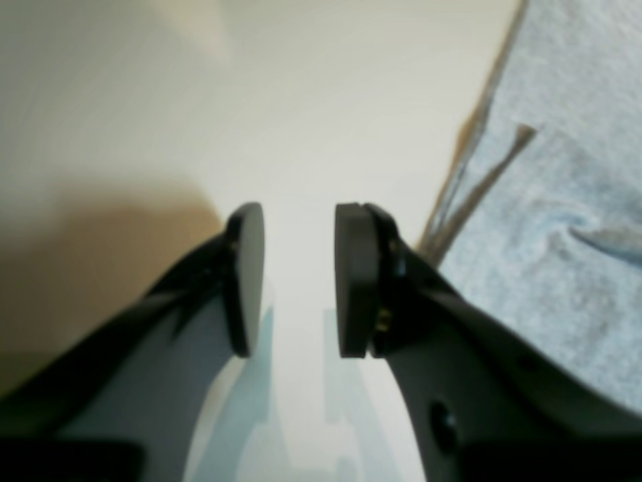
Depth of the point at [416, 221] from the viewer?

18.9 cm.

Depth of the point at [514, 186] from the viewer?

19.6 cm.

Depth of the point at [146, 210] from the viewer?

18.0 cm.

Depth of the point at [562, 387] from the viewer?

5.5 cm.

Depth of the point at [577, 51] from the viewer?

23.9 cm.

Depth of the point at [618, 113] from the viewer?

22.4 cm.

